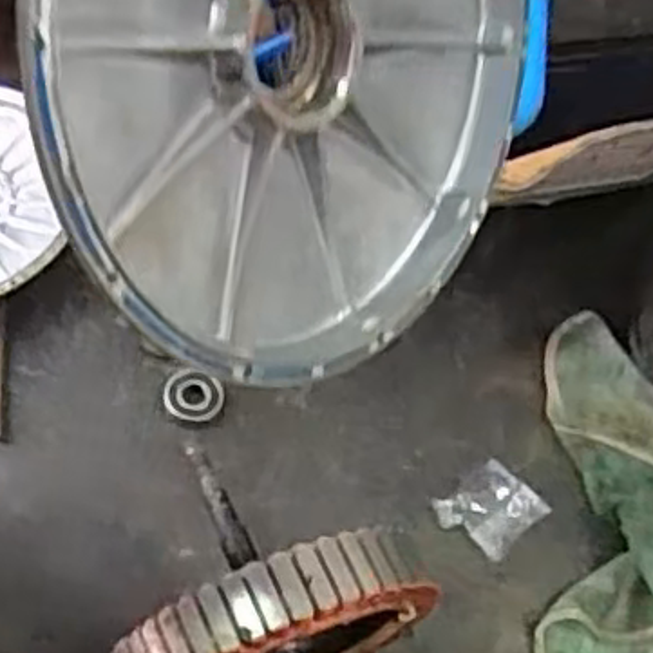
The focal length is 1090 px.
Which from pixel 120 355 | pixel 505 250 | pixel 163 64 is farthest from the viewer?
pixel 505 250

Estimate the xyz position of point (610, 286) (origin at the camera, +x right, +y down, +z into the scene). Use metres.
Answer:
(0.245, -0.032, 0.990)

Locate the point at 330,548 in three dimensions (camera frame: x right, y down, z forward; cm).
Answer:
(0.2, 12.3, 59.7)

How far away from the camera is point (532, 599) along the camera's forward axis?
31.57 inches

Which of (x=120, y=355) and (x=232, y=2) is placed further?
(x=120, y=355)

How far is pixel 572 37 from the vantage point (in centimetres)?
89.2

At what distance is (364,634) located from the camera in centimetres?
70.5

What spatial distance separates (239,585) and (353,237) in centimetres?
24.2

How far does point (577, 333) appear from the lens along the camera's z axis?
0.93 metres

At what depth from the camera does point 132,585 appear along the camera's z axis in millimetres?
766

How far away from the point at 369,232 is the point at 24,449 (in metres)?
0.47

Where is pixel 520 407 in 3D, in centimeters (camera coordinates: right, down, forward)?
(15.4, 6.7, 89.5)

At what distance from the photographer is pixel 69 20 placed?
0.31 meters

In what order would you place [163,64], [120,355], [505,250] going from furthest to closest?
1. [505,250]
2. [120,355]
3. [163,64]

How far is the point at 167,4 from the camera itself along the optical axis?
0.34 m

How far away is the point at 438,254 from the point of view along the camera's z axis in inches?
17.33

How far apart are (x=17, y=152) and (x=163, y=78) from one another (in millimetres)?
598

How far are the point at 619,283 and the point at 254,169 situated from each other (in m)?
0.67

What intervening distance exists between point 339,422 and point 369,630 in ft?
0.66

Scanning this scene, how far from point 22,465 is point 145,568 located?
0.13 m

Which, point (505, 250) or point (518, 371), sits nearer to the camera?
point (518, 371)

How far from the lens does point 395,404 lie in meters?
0.87
